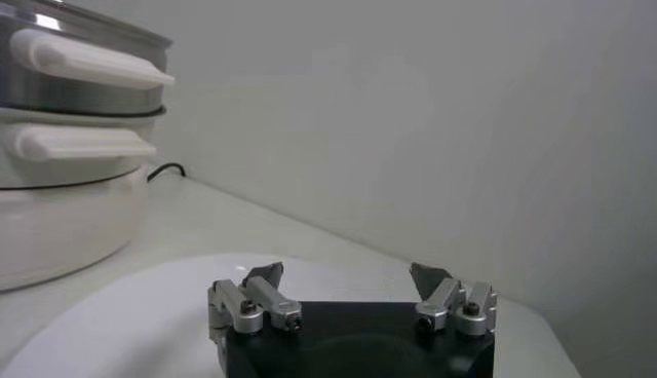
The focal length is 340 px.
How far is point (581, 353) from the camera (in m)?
0.491
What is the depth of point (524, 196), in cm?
46.9
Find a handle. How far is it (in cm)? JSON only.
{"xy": [51, 54], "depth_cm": 19.7}
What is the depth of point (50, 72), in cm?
20.6
